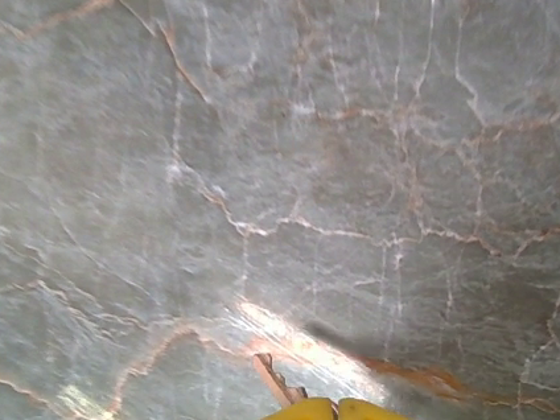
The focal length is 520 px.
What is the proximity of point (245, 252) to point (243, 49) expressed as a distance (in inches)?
1.94

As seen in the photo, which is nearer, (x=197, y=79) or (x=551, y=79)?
(x=551, y=79)

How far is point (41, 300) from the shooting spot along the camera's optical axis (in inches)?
6.52

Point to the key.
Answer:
(279, 381)

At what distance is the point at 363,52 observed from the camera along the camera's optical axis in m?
0.112

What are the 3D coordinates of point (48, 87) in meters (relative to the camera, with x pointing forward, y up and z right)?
(0.160, 0.036, -0.067)

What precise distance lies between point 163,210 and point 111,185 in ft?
0.063

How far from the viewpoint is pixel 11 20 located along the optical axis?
0.167 metres

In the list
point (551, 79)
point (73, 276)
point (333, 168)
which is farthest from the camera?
point (73, 276)

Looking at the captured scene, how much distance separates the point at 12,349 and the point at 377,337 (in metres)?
0.124

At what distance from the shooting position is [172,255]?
14.0cm

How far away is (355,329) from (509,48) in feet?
0.221

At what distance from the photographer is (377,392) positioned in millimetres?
113

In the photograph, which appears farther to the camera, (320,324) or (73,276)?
(73,276)

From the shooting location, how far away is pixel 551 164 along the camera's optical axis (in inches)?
3.72

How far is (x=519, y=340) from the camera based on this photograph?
9.8 centimetres

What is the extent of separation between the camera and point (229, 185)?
131 mm

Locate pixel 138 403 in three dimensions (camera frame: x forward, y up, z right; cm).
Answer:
(14.8, -5.5, -4.0)
